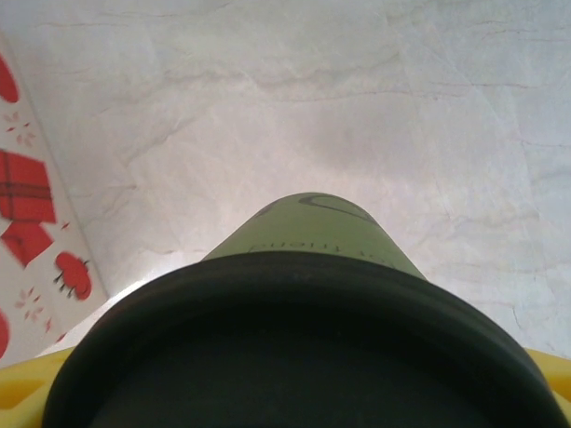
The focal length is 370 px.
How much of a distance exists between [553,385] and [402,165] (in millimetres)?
188

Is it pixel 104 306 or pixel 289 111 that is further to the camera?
pixel 104 306

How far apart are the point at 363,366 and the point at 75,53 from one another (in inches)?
11.25

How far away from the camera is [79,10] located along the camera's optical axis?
0.248m

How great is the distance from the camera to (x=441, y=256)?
251 millimetres

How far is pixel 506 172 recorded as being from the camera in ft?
0.775

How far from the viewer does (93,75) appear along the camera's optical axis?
25.6 cm

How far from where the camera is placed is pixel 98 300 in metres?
0.278

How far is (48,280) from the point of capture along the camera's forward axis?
0.772ft

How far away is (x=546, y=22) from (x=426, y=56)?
0.070 metres

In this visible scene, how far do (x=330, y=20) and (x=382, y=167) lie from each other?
10.0 cm

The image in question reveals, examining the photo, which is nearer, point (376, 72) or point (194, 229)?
point (376, 72)

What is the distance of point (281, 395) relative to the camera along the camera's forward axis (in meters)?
0.056

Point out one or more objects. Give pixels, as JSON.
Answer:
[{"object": "black-lidded green paper cup", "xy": [310, 232]}]

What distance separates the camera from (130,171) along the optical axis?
0.266 meters

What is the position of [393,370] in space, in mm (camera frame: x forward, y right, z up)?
(63, 19, -27)

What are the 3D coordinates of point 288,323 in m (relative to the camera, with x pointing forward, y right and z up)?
(0.069, 0.001, -0.021)

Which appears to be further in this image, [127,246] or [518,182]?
[127,246]
